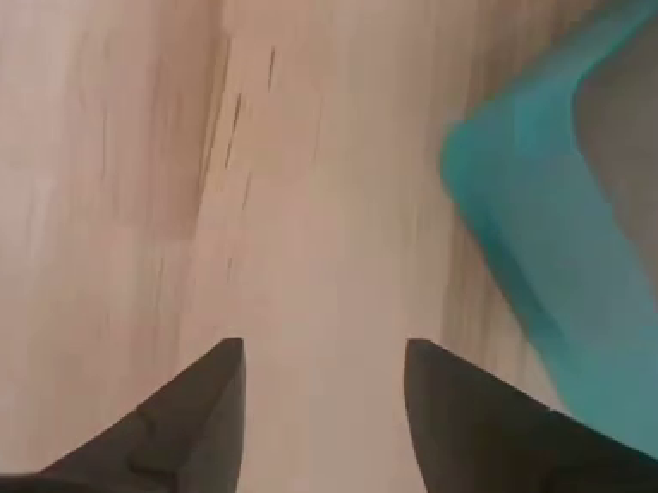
> Gripper needs to go left or right to reach the teal bin near (591, 282)?
My answer: right.
> how far is the teal bin near (591, 282) in front of gripper along the direction its pointing
(Unit: inches)
Something like 3.9 inches.
